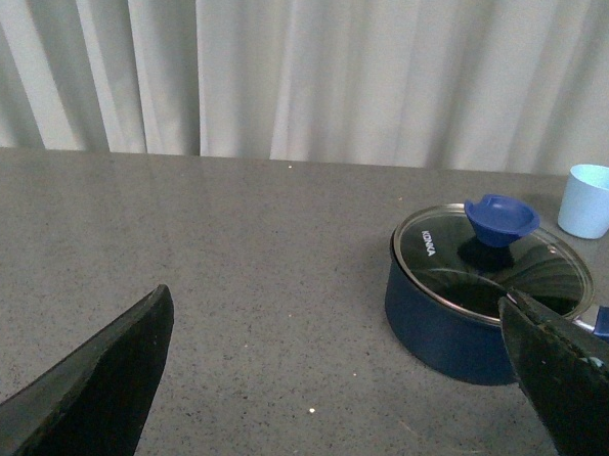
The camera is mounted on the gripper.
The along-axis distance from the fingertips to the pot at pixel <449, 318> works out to 0.16 metres.
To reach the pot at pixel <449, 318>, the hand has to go right.
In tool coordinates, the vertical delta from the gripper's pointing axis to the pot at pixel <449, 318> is 0.16 metres down.
